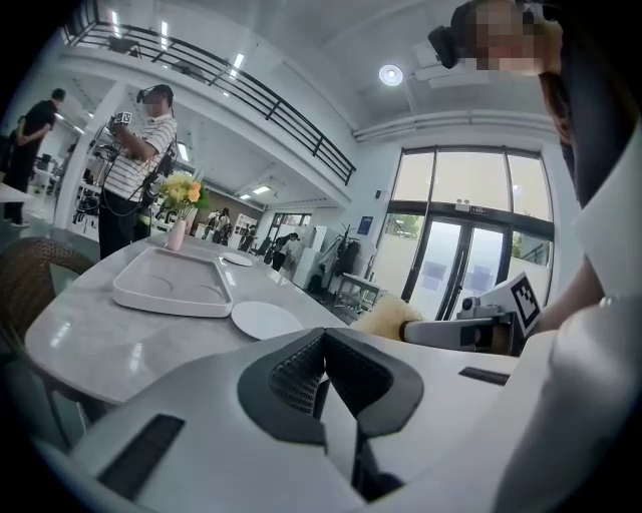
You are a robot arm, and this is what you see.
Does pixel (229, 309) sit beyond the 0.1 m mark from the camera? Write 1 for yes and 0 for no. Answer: 1
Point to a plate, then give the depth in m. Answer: (266, 320), 0.30 m
